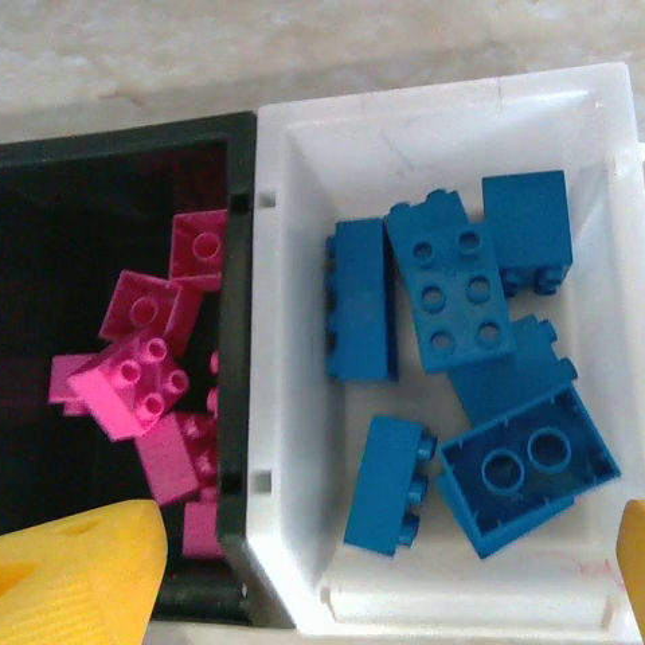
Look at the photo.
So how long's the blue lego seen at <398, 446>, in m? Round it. I make the blue lego seen at <398, 446> about 0.05 m.
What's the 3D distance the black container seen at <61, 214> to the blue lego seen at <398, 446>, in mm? That's roughly 177 mm.
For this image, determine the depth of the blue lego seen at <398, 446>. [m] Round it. I'd say 0.19 m.
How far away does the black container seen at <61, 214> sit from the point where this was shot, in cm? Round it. The depth is 23 cm.
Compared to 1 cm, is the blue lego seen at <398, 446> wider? yep
